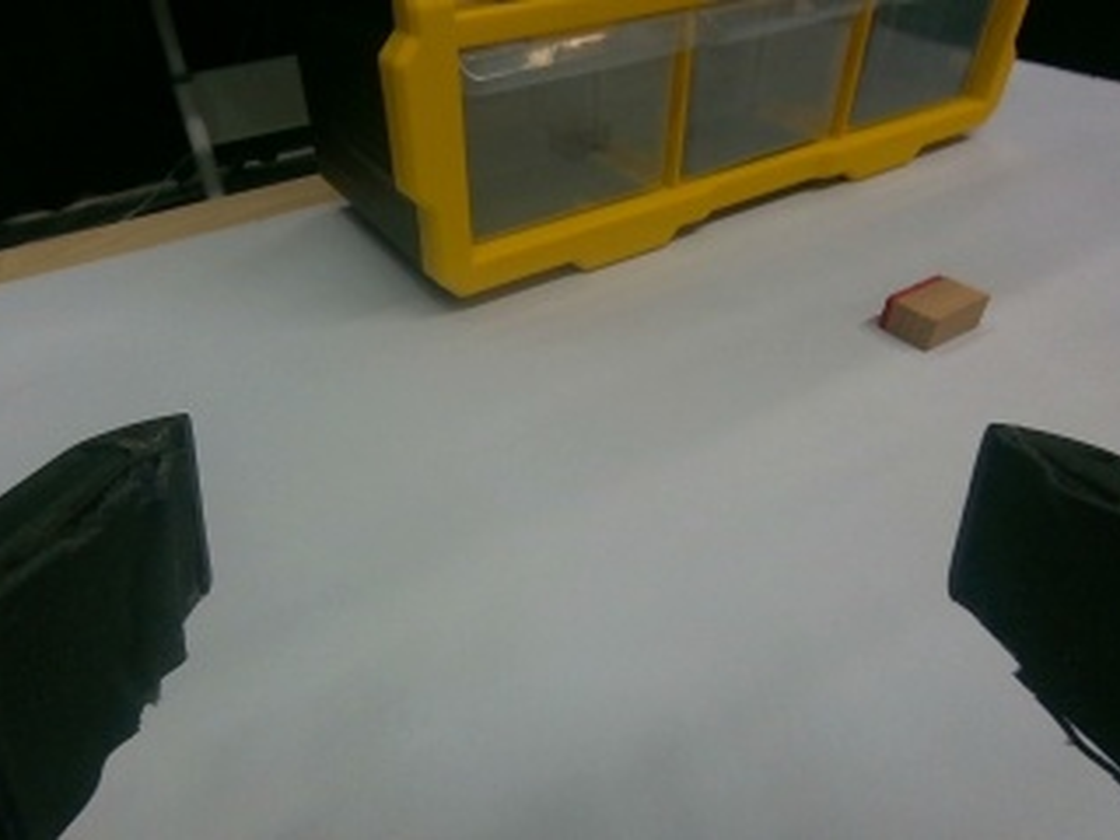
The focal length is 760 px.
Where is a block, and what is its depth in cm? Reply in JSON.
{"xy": [936, 313], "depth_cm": 30.3}
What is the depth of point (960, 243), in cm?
37.8
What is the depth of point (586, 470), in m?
0.27
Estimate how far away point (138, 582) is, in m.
0.07
